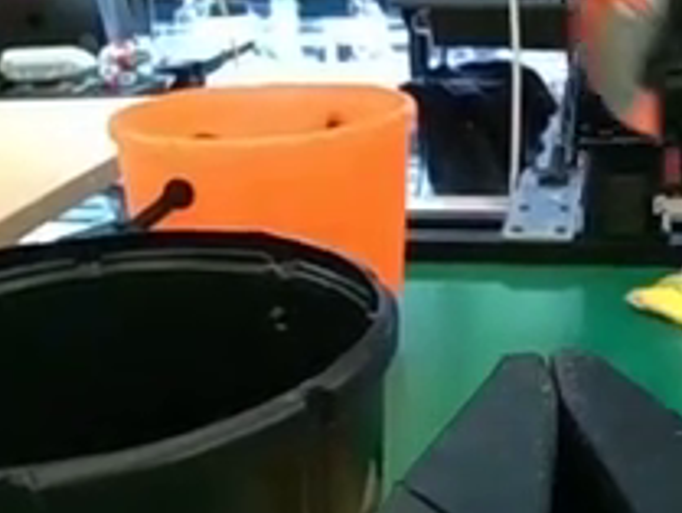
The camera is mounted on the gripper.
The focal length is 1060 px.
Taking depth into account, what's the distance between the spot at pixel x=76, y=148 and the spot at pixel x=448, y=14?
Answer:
It's about 42.6 cm.
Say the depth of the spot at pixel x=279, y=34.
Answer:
Roughly 348.3 cm from the viewpoint.
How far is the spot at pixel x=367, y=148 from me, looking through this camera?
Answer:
That's 56.2 cm.
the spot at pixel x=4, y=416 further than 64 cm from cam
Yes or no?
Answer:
No.
